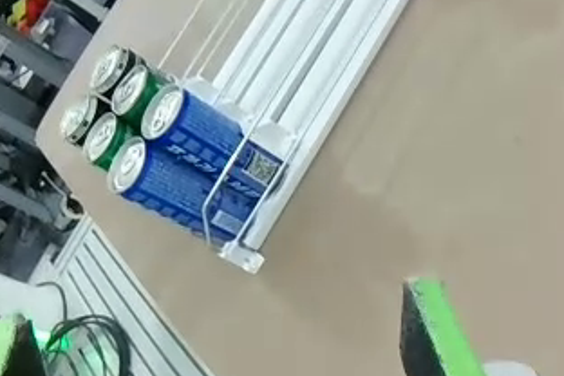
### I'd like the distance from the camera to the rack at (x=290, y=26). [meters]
0.722 meters

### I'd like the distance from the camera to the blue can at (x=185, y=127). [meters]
0.531 meters

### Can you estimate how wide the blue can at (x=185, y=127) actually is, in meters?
0.051 meters

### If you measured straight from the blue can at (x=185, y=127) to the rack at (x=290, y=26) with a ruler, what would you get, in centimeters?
24.0 centimeters

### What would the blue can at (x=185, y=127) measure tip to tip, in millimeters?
128 millimeters

